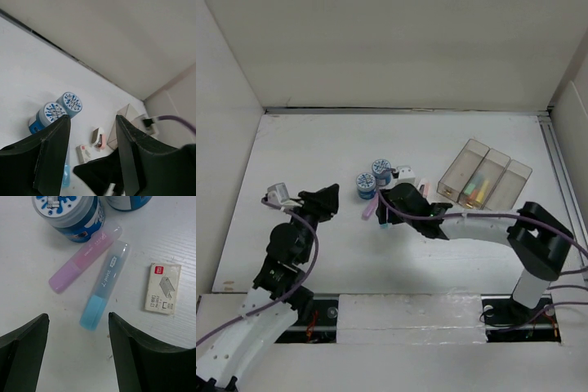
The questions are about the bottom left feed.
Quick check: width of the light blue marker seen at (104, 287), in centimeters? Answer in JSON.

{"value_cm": 2.3}

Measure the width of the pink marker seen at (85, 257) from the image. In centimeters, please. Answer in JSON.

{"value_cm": 2.5}

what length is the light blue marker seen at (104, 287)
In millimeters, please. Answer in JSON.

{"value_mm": 117}

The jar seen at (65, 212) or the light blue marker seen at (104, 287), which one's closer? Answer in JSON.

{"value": "jar"}

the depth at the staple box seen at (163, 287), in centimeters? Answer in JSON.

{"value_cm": 17.7}

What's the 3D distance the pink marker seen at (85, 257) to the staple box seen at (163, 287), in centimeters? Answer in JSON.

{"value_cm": 9.9}

